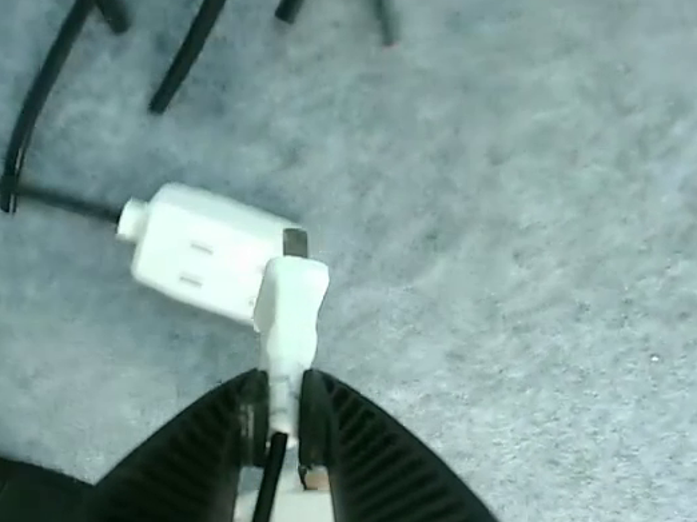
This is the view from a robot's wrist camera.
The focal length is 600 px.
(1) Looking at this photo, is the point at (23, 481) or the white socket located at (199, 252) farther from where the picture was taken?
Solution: The point at (23, 481) is deeper.
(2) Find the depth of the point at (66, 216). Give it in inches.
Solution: Depth: 7.5in.
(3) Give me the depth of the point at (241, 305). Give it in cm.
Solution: Maybe 18.5cm.
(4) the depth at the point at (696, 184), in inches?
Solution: That's 7.5in.
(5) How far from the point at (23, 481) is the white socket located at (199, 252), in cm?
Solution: That's roughly 14.4cm.
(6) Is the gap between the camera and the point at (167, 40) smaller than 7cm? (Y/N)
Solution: N
